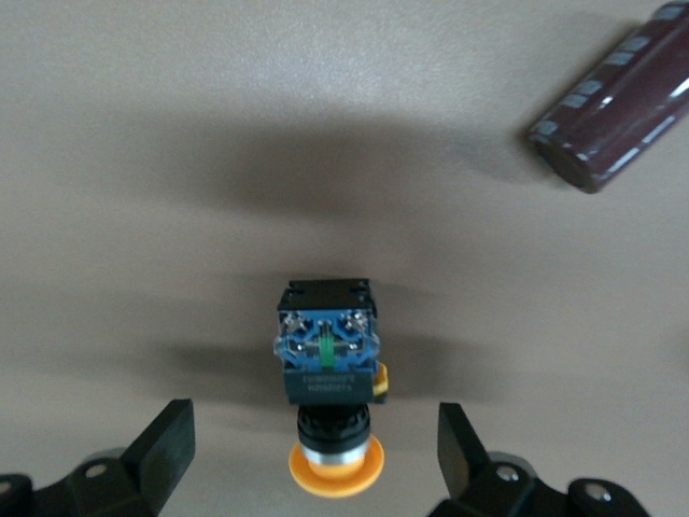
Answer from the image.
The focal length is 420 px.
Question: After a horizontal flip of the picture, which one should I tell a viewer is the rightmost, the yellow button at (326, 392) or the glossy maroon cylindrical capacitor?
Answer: the yellow button

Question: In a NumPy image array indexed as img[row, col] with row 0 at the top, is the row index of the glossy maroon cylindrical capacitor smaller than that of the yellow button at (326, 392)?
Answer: yes

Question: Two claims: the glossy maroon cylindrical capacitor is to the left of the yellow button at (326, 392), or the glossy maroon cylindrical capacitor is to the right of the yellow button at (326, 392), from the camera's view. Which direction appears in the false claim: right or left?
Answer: left

